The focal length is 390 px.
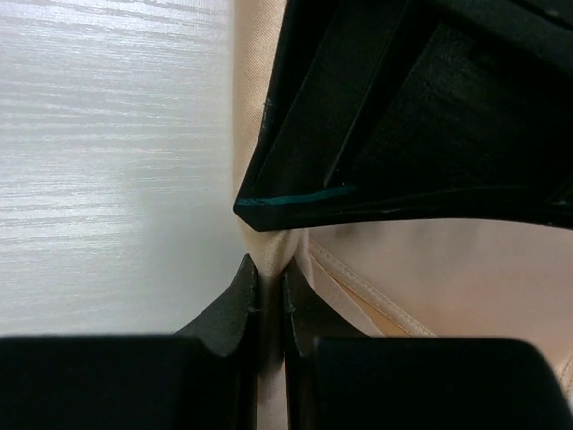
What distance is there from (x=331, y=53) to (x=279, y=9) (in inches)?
1.75

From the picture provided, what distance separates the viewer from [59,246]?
13.6 cm

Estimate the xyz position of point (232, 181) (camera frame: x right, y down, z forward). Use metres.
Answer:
(-0.021, -0.013, 0.147)

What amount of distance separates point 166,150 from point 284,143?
0.055 m

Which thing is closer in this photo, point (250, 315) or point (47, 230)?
point (250, 315)

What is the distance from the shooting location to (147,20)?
0.128 m

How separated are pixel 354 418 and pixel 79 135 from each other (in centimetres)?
13.2

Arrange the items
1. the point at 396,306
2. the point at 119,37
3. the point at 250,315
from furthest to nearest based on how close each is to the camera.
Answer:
the point at 396,306 > the point at 119,37 > the point at 250,315

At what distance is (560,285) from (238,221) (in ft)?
0.585

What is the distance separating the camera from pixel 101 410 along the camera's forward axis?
3.0 cm

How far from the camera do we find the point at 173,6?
129 mm

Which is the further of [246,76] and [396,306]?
[396,306]

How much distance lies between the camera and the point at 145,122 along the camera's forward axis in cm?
13.5

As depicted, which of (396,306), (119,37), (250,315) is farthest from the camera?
(396,306)

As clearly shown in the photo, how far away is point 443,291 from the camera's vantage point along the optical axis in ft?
0.610

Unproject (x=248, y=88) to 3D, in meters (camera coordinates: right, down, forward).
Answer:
(-0.013, -0.044, 0.132)

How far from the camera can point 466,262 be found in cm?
18.5

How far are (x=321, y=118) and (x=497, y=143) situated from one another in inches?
1.55

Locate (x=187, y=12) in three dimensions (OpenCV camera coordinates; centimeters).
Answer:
(-3.5, -7.0, 13.1)

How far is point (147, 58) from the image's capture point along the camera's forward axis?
0.131 metres

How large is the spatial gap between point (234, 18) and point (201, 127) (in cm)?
4.0

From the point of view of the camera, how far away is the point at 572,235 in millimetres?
197

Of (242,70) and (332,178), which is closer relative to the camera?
(332,178)
